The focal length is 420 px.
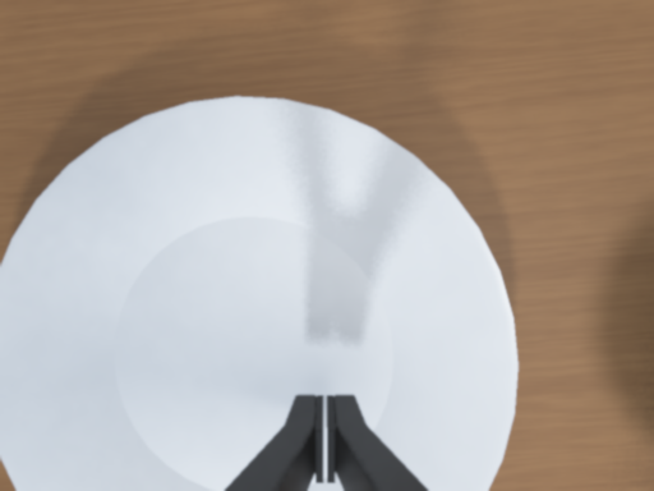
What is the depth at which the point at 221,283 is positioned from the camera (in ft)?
0.55

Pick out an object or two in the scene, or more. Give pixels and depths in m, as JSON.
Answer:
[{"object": "plate", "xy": [247, 304], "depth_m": 0.167}]

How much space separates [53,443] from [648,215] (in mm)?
247

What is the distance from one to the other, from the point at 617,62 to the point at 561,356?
11.7 cm

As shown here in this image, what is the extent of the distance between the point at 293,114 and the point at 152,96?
0.06m

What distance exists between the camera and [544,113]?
164mm

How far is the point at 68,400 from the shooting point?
0.16 m

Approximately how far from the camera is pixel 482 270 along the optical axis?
15.0 centimetres

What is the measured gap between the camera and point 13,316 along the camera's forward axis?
0.518ft

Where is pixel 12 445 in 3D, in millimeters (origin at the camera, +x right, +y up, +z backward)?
(-119, -75, -158)

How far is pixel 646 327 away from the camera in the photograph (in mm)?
165

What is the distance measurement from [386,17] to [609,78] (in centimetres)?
9.0

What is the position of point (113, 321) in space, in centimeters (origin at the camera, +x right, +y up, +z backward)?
(-8.6, -3.0, -16.8)

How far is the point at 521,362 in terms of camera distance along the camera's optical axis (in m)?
0.17

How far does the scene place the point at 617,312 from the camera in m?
0.17
